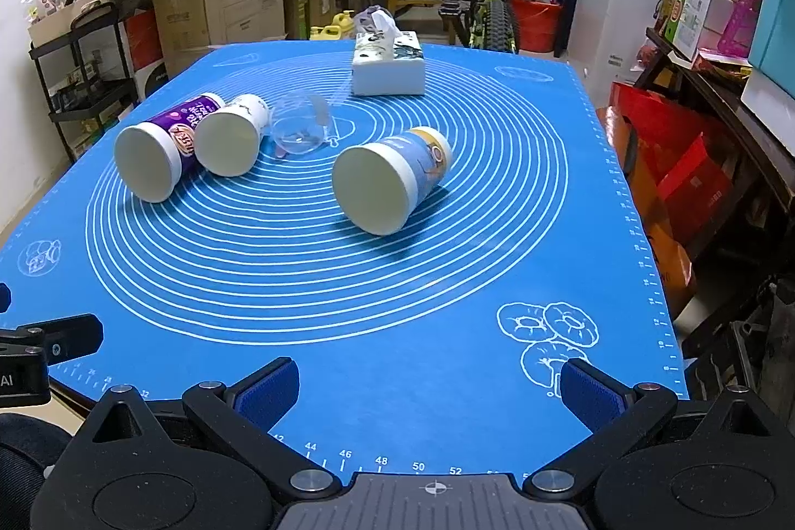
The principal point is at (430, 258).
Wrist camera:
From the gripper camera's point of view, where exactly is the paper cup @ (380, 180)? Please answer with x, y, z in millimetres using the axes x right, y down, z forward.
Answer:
(-36, -60, 271)
